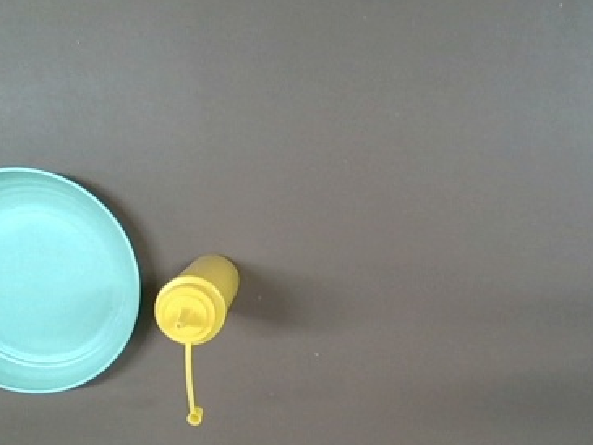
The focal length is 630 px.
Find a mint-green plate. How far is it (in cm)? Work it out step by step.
Pixel: (28, 280)
Endpoints: (26, 169), (26, 392)
Apparent size = 392 − 169 = 223 px
Physical size ≈ 19.8 cm
Distance from the camera = focal length × physical size / apparent size = 630 × 19.8 / 223 = 55.9 cm
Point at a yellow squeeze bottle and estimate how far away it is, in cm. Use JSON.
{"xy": [193, 301], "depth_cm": 41.1}
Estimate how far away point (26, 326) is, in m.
0.566
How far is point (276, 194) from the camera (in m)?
0.540
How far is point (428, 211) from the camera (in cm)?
54.0
